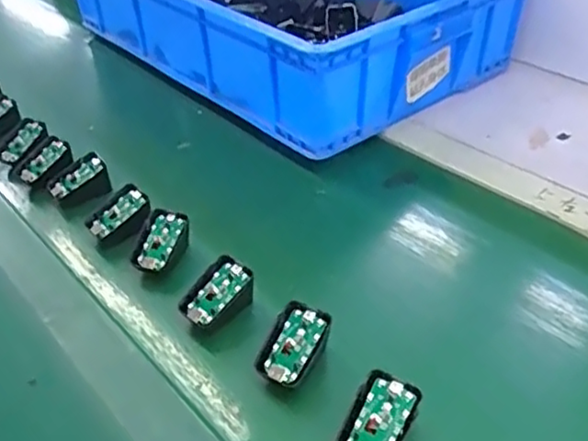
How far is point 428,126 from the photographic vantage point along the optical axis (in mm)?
808

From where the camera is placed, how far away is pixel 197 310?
1.825 feet

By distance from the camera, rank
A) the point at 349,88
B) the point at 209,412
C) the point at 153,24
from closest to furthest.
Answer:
the point at 209,412 < the point at 349,88 < the point at 153,24

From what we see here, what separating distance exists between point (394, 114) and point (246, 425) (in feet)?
1.557

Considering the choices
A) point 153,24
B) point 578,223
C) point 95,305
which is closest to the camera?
point 95,305

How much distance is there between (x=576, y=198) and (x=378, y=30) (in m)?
0.279

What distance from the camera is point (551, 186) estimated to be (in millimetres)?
699

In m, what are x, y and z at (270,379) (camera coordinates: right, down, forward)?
(-0.019, 0.130, 0.509)

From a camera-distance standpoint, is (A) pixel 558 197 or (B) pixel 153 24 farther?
(B) pixel 153 24

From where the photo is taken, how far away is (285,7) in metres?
1.005

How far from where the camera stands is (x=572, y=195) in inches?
27.02

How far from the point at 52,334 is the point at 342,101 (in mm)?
398

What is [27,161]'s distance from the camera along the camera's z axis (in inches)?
30.72

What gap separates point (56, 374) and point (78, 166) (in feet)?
0.946

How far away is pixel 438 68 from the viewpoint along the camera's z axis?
2.696 ft

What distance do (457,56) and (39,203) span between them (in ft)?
1.835

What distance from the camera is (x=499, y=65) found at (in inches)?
36.08

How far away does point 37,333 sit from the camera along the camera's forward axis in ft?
1.806

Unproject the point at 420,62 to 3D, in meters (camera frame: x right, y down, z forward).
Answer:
(0.157, -0.196, 0.791)

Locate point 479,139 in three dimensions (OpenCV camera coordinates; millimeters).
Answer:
(227, -100, 785)

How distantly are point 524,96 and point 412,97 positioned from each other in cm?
16.3

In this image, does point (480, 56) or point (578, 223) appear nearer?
point (578, 223)

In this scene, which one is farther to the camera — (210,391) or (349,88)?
(349,88)
